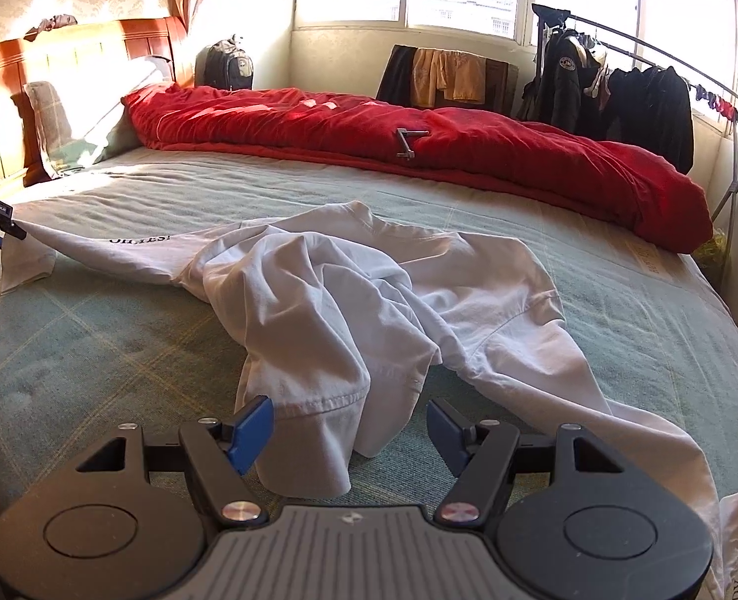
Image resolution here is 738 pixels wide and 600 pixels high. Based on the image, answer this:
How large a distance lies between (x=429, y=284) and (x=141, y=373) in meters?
0.292

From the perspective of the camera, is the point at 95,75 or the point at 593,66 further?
the point at 593,66

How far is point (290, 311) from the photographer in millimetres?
175

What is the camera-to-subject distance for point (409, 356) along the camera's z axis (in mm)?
220

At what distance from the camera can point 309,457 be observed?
0.178 meters

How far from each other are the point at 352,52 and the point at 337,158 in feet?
6.325

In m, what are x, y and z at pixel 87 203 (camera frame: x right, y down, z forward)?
(-0.584, -0.213, 0.589)

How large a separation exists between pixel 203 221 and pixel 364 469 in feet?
1.495

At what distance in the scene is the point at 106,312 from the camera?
31.8cm

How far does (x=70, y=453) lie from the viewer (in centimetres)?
18.7

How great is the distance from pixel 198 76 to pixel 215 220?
5.173 ft

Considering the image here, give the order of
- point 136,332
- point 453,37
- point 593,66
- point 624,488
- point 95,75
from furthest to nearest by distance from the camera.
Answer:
point 453,37, point 593,66, point 95,75, point 136,332, point 624,488

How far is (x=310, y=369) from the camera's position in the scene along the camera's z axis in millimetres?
173

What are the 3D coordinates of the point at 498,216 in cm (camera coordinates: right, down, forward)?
(22.5, -14.5, 60.6)

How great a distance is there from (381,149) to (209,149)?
50.1 centimetres

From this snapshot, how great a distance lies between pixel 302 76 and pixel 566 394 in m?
2.795

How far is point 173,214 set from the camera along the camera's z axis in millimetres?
538

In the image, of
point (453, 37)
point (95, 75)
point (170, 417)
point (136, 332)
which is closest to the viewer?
point (170, 417)

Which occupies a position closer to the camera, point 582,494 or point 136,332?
point 582,494

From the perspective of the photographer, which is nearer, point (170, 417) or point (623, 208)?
point (170, 417)

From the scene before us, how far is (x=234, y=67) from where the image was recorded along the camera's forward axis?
1596 mm

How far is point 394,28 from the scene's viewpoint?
1984mm

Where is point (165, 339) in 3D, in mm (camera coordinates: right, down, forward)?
(-184, 34, 298)
